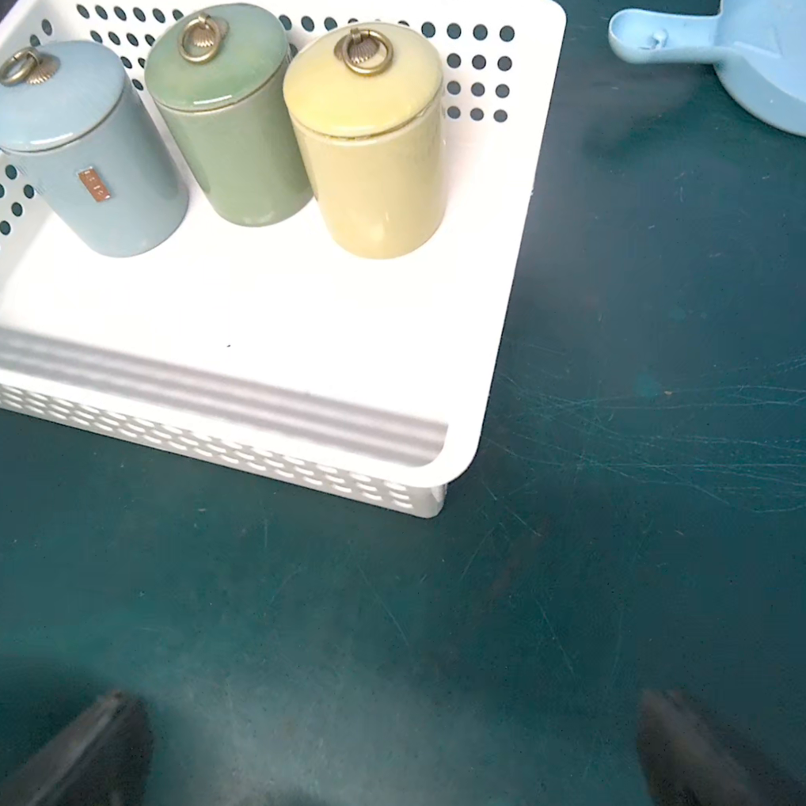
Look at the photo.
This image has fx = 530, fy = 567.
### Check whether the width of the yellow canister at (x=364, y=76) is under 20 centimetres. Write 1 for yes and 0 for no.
1

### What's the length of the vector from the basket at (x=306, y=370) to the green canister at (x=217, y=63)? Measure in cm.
15.6 centimetres.

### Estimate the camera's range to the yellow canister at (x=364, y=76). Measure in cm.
25.9 centimetres.

